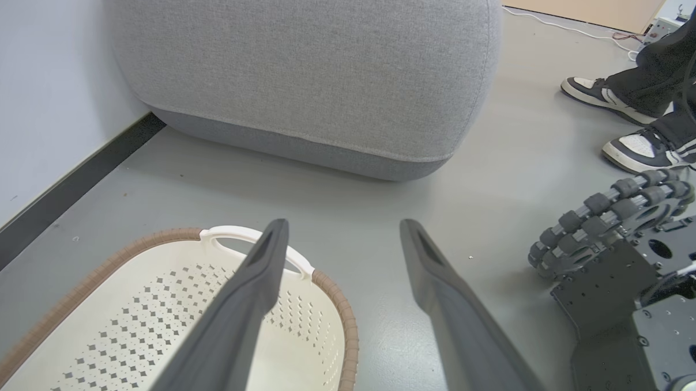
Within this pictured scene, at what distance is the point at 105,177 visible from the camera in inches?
18.28

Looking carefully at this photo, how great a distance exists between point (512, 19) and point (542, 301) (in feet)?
5.105

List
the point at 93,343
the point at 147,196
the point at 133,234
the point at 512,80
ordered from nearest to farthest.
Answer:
the point at 93,343, the point at 133,234, the point at 147,196, the point at 512,80

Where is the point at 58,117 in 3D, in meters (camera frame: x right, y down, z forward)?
(-0.409, -0.110, 0.384)

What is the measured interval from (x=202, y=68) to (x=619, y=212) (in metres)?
0.519

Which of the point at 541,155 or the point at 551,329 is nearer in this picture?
the point at 551,329

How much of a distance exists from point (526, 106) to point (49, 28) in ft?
3.208

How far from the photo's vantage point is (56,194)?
0.404m

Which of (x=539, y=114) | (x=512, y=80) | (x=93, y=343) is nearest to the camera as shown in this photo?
(x=93, y=343)

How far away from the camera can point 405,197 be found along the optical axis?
49.7 cm

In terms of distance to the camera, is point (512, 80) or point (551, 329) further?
point (512, 80)

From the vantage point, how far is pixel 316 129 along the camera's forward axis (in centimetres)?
40.3

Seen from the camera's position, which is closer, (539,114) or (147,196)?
(147,196)

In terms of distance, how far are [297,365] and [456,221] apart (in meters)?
0.322

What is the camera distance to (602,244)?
0.982 ft

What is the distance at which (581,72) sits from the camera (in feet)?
3.262

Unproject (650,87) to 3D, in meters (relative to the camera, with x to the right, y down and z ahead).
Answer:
(0.789, -0.284, 0.689)

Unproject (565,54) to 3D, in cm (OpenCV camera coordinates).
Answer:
(88.9, -57.8, 111.1)

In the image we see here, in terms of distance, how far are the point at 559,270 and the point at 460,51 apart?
0.948 feet

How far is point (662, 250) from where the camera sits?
270mm

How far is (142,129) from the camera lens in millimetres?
520

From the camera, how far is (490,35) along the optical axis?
12.11 inches

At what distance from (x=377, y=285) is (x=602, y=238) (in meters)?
0.261
